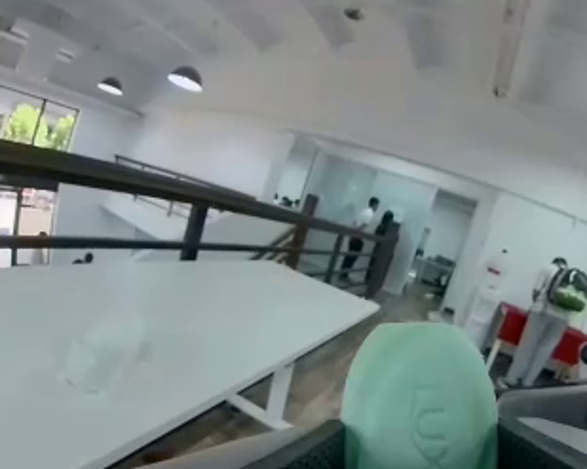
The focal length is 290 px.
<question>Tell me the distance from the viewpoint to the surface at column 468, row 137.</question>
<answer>roughly 3.301 meters</answer>
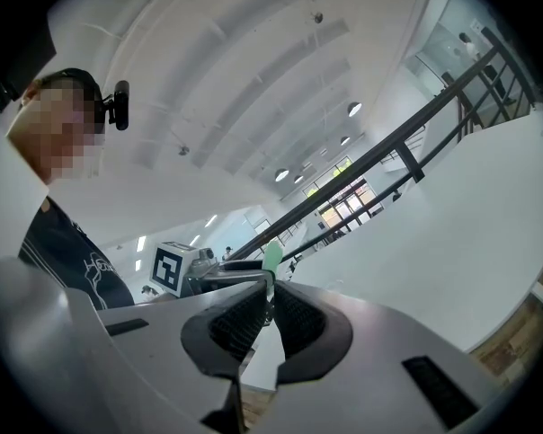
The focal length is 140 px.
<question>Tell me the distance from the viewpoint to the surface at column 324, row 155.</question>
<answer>roughly 6.094 meters</answer>
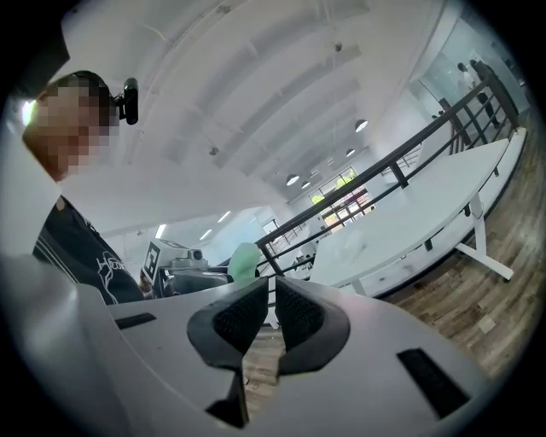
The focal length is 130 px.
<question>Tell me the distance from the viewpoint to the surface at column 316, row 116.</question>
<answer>roughly 3.816 meters</answer>
